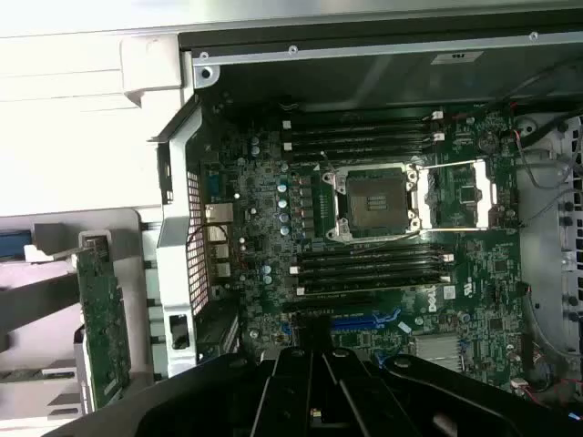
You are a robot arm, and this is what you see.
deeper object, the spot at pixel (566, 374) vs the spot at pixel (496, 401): The spot at pixel (566, 374)
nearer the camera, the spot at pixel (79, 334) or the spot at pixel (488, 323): The spot at pixel (79, 334)
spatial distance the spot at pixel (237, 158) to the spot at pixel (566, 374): 396 millimetres
